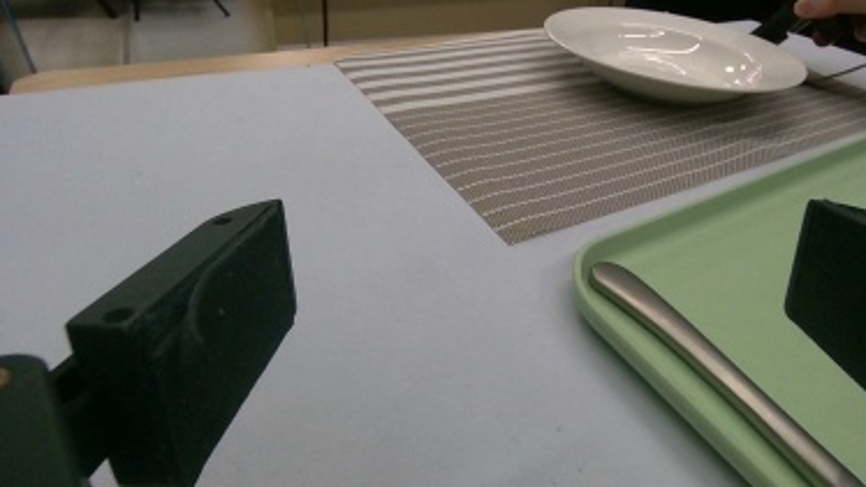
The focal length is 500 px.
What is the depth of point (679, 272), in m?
0.225
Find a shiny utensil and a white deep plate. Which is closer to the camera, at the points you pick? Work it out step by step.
Shiny utensil: at (614, 281), depth ~ 20.6 cm
White deep plate: at (679, 59), depth ~ 47.3 cm
Compare the depths: 20.6 < 47.3
Closer to the camera: shiny utensil
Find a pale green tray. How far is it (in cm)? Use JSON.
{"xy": [709, 251], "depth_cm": 24.0}
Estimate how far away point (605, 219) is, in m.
0.262
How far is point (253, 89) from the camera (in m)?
0.355
